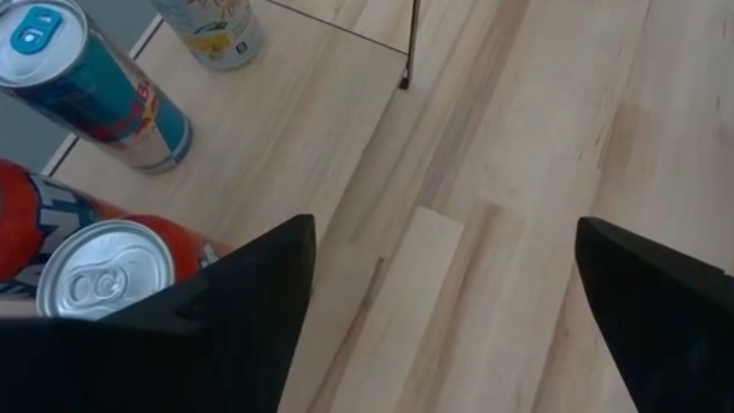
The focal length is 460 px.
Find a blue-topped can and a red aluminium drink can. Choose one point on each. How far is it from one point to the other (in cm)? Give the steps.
Blue-topped can: at (40, 53), depth ≈ 20.9 cm
Red aluminium drink can: at (137, 252), depth ≈ 19.4 cm
Difference across the image ≈ 10.4 cm
Depth difference = 20.9 - 19.4 = 1.5 cm
Distance = √(difference across the image² + depth difference²) = √(10.4² + 1.5²) = 10.5 cm
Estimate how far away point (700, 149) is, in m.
0.411
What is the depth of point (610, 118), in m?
0.416
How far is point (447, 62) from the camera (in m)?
0.424
